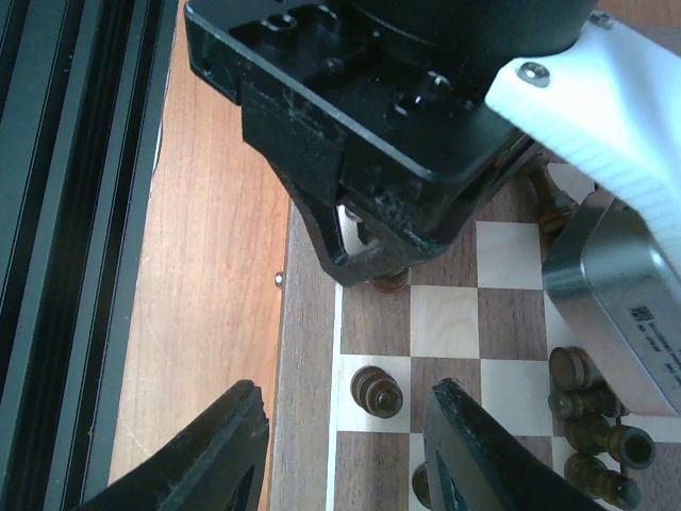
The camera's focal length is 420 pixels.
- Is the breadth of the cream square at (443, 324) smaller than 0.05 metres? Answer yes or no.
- yes
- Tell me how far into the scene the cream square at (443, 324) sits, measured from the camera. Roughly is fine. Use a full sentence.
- The distance from the camera to the cream square at (443, 324) is 0.18 metres.
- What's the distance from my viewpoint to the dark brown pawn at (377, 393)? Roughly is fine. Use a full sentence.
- The camera is separated from the dark brown pawn at (377, 393) by 0.13 metres.
